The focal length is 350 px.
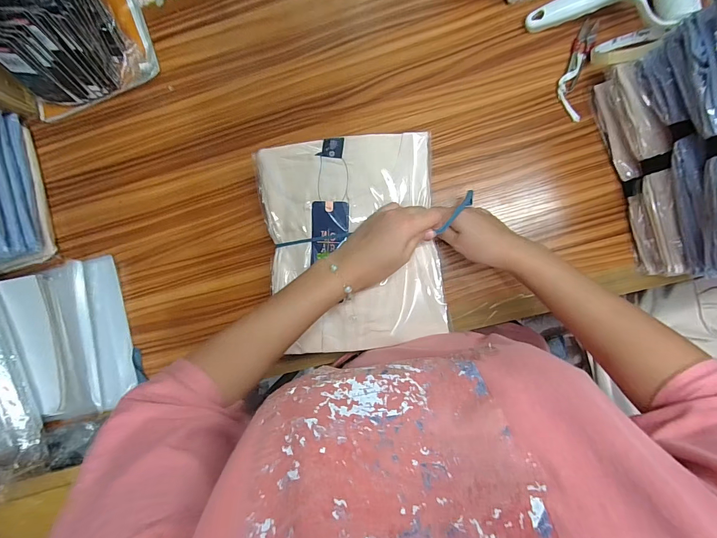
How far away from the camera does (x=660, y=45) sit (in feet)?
1.203

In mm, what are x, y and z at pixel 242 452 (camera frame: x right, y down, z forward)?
(-70, 110, 211)

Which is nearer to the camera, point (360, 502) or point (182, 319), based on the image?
point (360, 502)

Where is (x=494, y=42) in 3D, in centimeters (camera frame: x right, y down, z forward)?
(18.8, -31.3, 48.7)

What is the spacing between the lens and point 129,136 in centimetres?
54.5

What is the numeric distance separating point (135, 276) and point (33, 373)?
201mm

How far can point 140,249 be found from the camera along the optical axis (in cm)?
54.1

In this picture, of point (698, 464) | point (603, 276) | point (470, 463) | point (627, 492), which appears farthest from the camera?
point (603, 276)

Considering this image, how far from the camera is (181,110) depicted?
21.14 inches

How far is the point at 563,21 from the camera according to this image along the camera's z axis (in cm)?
46.9

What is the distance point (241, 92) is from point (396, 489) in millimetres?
550

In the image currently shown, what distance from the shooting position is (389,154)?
428 mm

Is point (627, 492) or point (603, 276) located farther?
point (603, 276)

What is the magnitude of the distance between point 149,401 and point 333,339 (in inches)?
7.69

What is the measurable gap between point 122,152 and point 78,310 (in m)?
0.249

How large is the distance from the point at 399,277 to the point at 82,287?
1.568 feet

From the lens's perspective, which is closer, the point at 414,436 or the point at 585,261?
the point at 414,436

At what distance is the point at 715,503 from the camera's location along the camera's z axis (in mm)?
162

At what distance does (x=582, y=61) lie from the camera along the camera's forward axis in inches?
18.40

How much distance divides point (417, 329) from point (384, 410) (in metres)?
0.207

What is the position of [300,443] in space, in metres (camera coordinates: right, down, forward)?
(-0.032, 0.097, 0.195)

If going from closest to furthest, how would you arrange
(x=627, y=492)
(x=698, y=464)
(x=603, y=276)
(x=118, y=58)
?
(x=627, y=492) < (x=698, y=464) < (x=603, y=276) < (x=118, y=58)

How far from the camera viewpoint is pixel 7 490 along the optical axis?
0.570m
